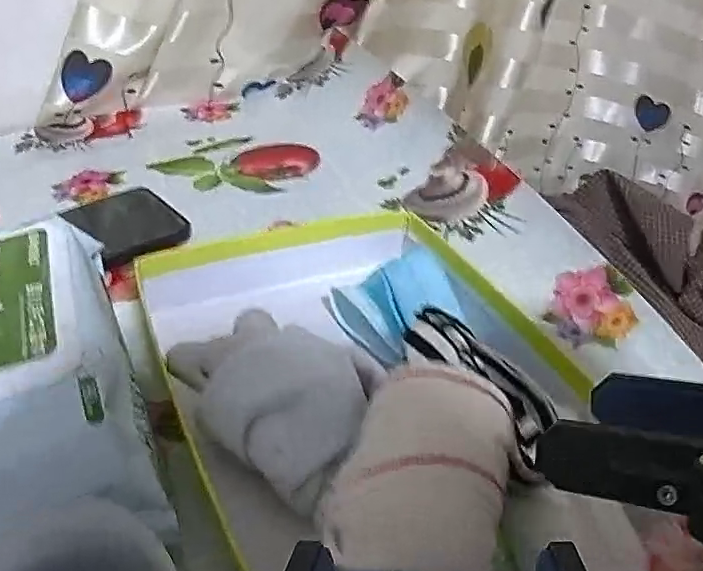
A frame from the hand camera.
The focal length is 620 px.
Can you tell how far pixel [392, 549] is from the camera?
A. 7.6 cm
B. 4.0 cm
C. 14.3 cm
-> C. 14.3 cm
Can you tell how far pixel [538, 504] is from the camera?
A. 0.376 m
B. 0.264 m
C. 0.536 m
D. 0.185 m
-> D. 0.185 m
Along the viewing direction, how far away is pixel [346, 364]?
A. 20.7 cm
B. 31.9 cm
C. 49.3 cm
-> A. 20.7 cm
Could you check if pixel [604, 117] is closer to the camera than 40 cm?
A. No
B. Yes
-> A. No
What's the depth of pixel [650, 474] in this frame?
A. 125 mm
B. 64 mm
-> A. 125 mm
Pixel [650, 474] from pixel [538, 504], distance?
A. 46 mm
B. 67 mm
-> B. 67 mm
